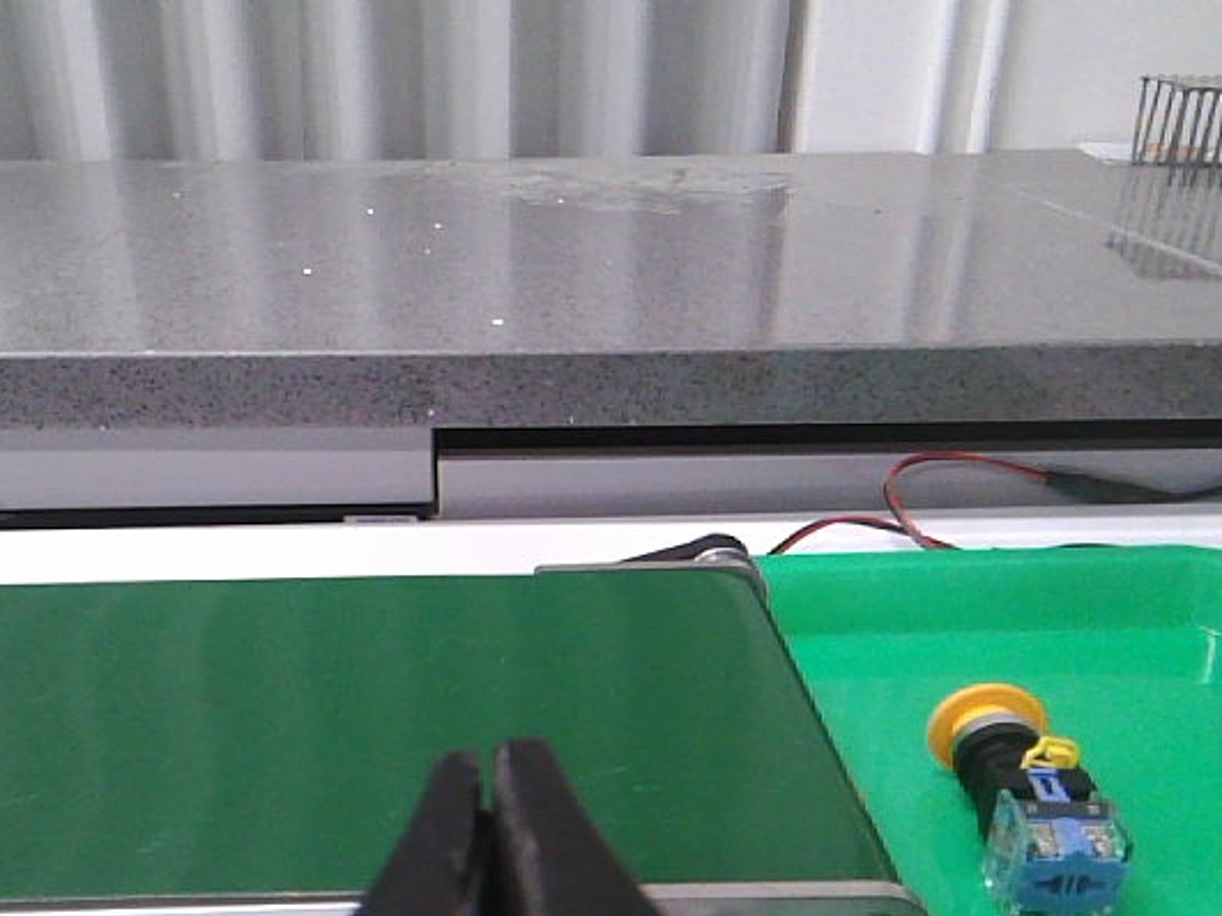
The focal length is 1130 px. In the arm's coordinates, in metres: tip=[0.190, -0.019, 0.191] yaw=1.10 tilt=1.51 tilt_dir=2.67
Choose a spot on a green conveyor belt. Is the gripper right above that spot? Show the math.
Green conveyor belt: pixel (256, 723)
Going straight down, the gripper lands: below the image
Gap right in the image ≈ -0.067 m
Gap up in the image ≈ 0.177 m
Image right, in the arm's axes = (cos(yaw), sin(yaw)) = (cos(1.10), sin(1.10)) = (0.454, 0.891)
Image up, in the arm's axes = (-sin(yaw), cos(yaw)) = (-0.891, 0.454)
Move = gap right × image right + gap up × image up = -0.067 × (0.454, 0.891) + 0.177 × (-0.891, 0.454) = (-0.188, 0.021) m
Target = tip + move = (0.190, -0.019) + (-0.188, 0.021) = (0.002, 0.002) m
Length of the move = √((-0.188)² + 0.021²) = 0.189 m
Lined up (within 0.02 m)? 0.189 ≥ 0.02, so no
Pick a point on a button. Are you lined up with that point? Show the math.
Button: pixel (1025, 795)
Going straight down, the gripper lands: below the image
Gap right in the image ≈ 0.159 m
Gap up in the image ≈ 0.188 m
Image right, in the arm's axes = (cos(yaw), sin(yaw)) = (cos(1.10), sin(1.10)) = (0.454, 0.891)
Image up, in the arm's axes = (-sin(yaw), cos(yaw)) = (-0.891, 0.454)
Move = gap right × image right + gap up × image up = 0.159 × (0.454, 0.891) + 0.188 × (-0.891, 0.454) = (-0.095, 0.227) m
Target = tip + move = (0.190, -0.019) + (-0.095, 0.227) = (0.095, 0.208) m
Length of the move = √((-0.095)² + 0.227²) = 0.246 m
Lined up (within 0.02 m)? 0.246 ≥ 0.02, so no
